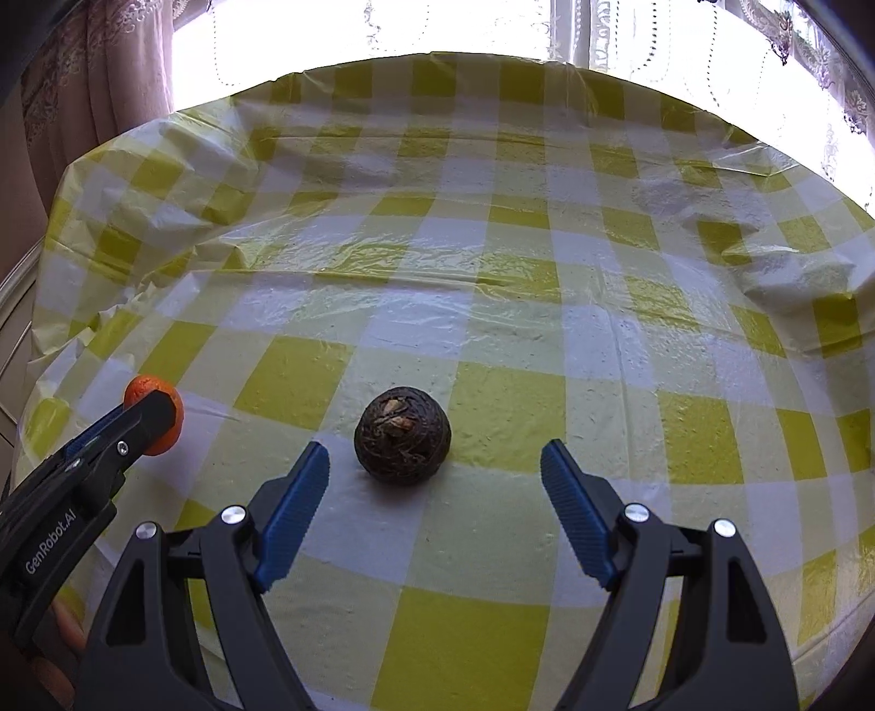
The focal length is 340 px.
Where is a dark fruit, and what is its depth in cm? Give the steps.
Position in the image: (402, 433)
Endpoints: (380, 481), (426, 393)
Size in pixels = sqrt((426 - 380)^2 + (481 - 393)^2) = 99 px
Physical size ≈ 4.0 cm
Distance = focal length * physical size / size in pixels = 340 * 4.0 / 99 = 13.7 cm
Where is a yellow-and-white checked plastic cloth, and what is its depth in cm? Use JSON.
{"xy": [566, 252], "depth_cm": 24.5}
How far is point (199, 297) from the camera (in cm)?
22.7
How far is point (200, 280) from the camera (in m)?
0.24
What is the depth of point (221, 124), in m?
0.31
